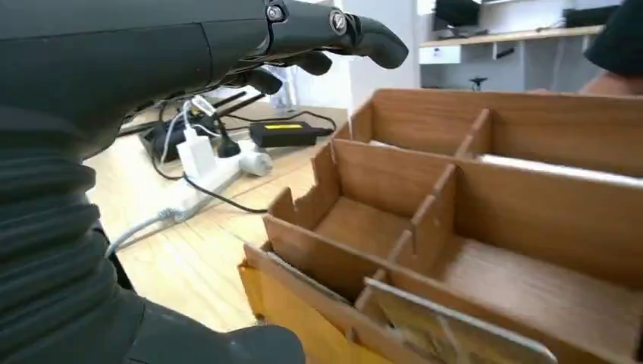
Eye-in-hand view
Q: Estimate the real-world distance between the point at (588, 325) and the point at (283, 287).
A: 15.4 cm
Q: Estimate the real-world distance between the point at (263, 291) and the point at (513, 325).
A: 15.4 cm
Q: Estimate the real-world distance between the point at (533, 263) and the point at (597, 325).
A: 4.1 cm
Q: Is the camera closer to the point at (283, 287) than to the point at (597, 325)? (Y/N)
A: N
Q: I'd like the distance from the camera to the point at (588, 325).
A: 14.7 cm
